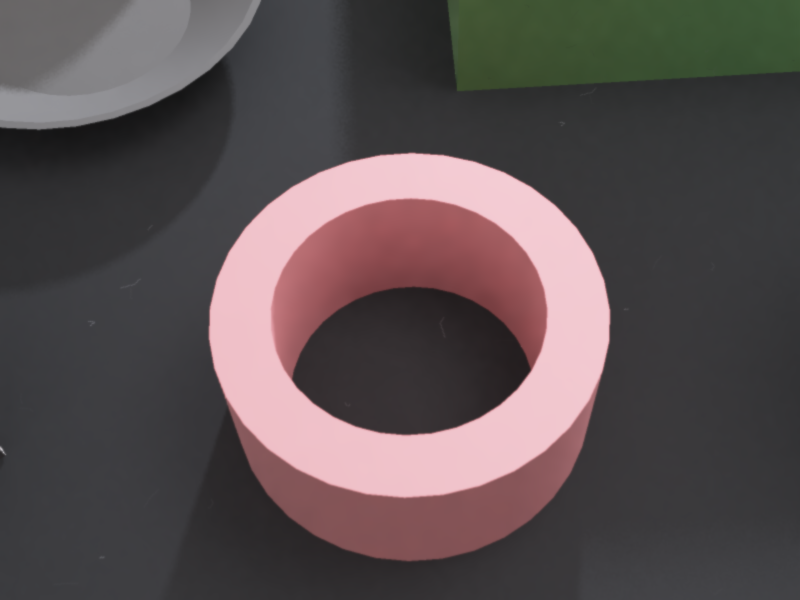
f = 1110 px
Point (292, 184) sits 15.3 inches from the camera.
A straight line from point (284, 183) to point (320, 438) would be 5.2 inches long.
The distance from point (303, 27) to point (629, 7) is 5.0 inches.
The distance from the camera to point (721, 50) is 15.7 inches.
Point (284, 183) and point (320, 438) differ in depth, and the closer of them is point (320, 438).
